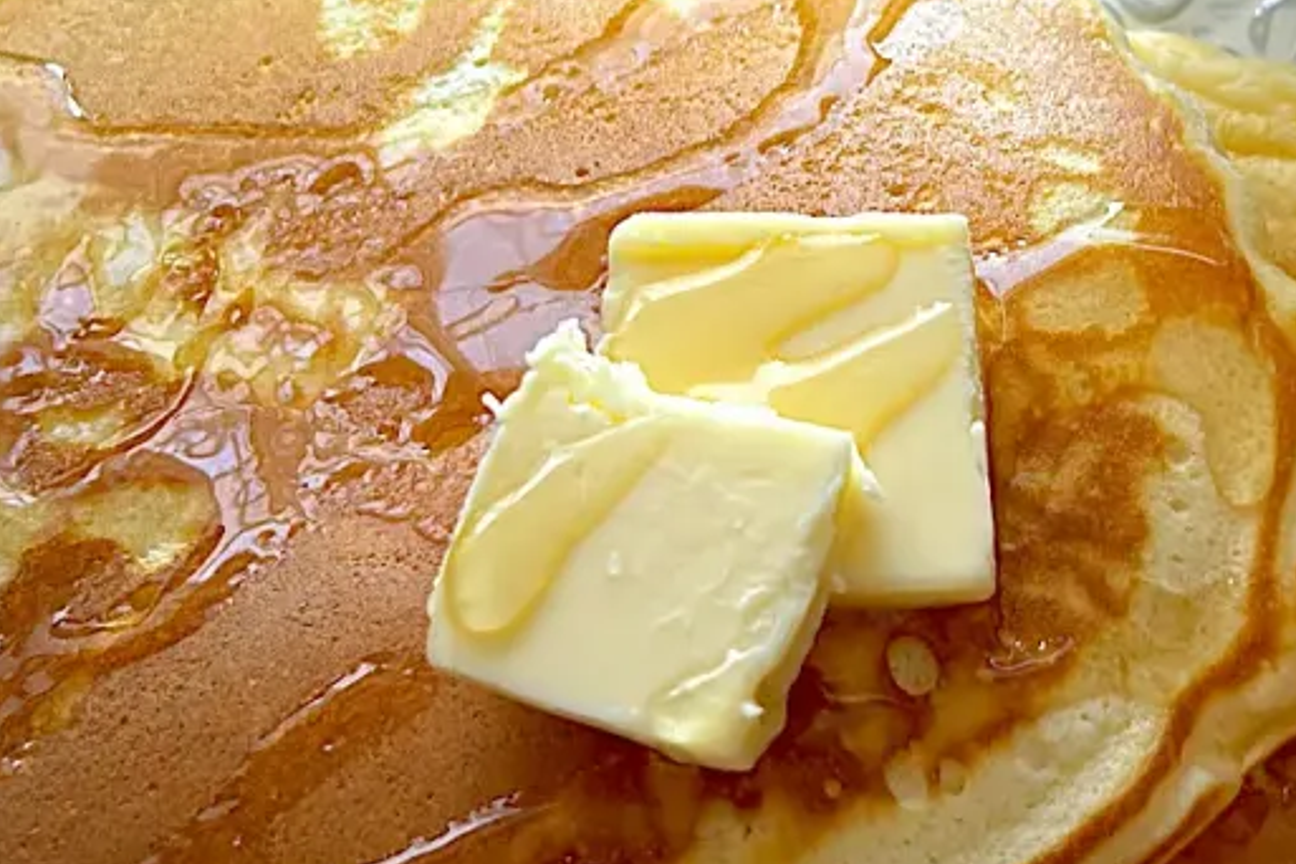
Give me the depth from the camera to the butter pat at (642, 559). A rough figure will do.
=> Approx. 34 cm
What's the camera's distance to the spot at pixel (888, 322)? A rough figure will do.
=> Approx. 36 cm
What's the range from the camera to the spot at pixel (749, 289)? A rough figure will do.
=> Approx. 36 cm
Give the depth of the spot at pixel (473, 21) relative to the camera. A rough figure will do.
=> Approx. 40 cm
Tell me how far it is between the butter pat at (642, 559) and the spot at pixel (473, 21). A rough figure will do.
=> Approx. 8 cm
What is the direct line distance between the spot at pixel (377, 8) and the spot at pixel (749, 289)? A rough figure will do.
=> Approx. 6 cm
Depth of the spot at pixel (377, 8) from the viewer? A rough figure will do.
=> Approx. 40 cm
